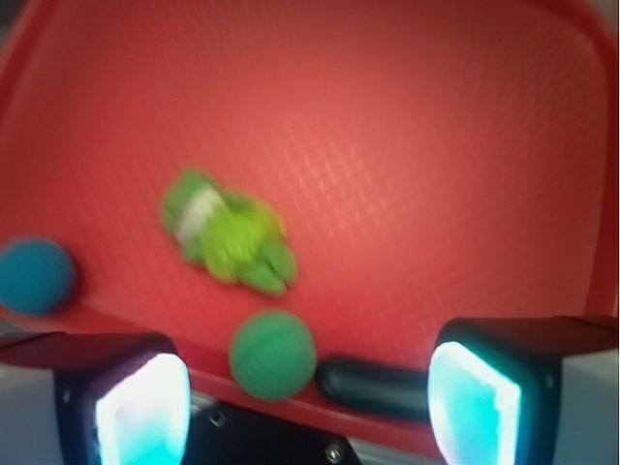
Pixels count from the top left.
> Report the depth value at the point at [458, 294]. (Unit: cm)
The point at [458, 294] is at a depth of 17.2cm.
> Distance from the point at [232, 86] to the point at [291, 291] (cm)?
distance from the point at [291, 291] to the point at [232, 86] is roughly 12.4cm
> How far does the point at [564, 77] lie from the point of view of this shot (cm)?
The camera is separated from the point at [564, 77] by 18.2cm.
> In this photo, does the point at [614, 188] lie less than 40cm from the point the shot was taken from? Write 1 for yes and 0 for no.
1
> So how far away from us is the point at [49, 233] in this picture (cm)?
The range from the camera to the point at [49, 233] is 18.0cm.
> How far apart, point to point, are the point at [458, 294] and the point at [383, 301] (cm)?
In the real scene, the point at [458, 294] and the point at [383, 301] are separated by 4.2cm, point to point.
> Compute the depth of the point at [232, 86] in camera coordinates. (Unit: cm)
In camera coordinates, the point at [232, 86] has a depth of 18.6cm.
> depth of the point at [383, 301]
(Unit: cm)
Relative to the camera, the point at [383, 301] sits at a depth of 17.3cm.
